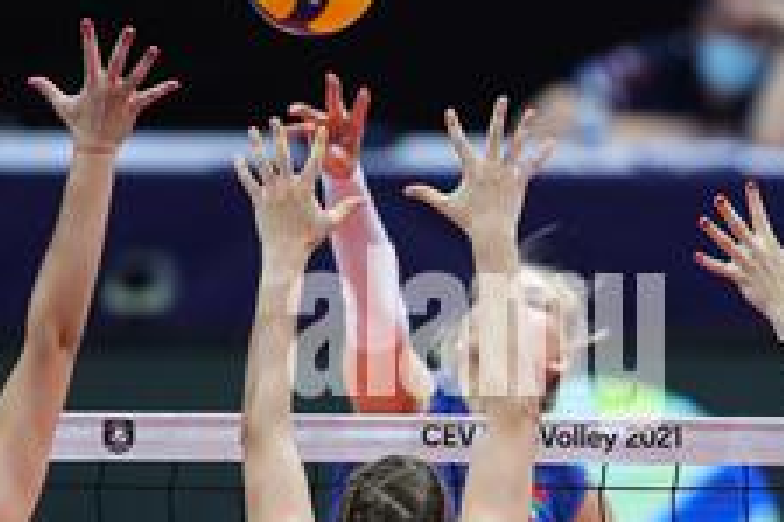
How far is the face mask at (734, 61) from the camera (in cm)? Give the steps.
Edges: (696, 65), (765, 65)
True size ≈ 27.8 cm
Size in the image = 765 - 696 = 69 px
Focal length ≈ 2840 px
Distance from the camera = focal length × true size / size in the image = 2840 × 27.8 / 69 = 1144.2 cm
